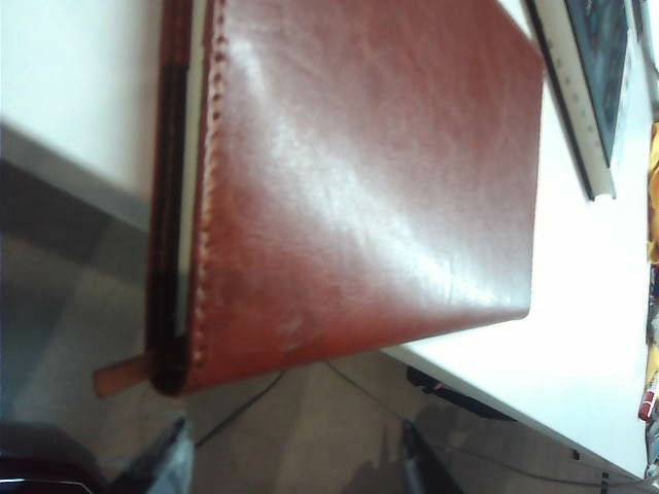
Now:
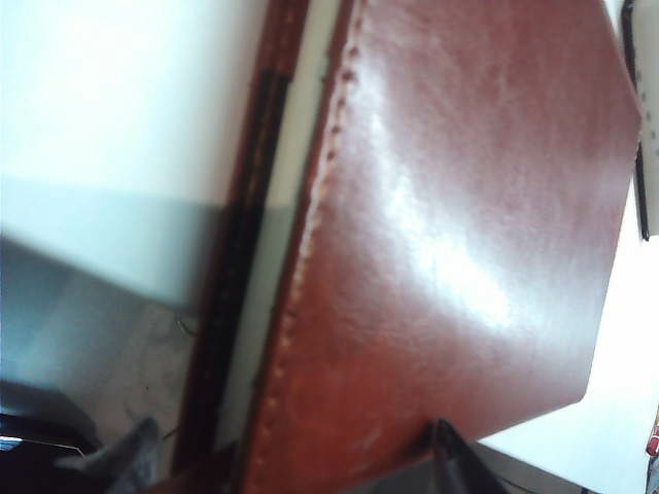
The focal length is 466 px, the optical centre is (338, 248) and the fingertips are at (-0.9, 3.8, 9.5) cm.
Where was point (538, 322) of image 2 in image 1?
[450, 242]
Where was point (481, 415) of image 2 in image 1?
[403, 316]
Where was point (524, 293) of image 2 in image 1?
[429, 217]
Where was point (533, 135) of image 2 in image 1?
[409, 85]
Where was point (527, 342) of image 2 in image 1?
[442, 258]
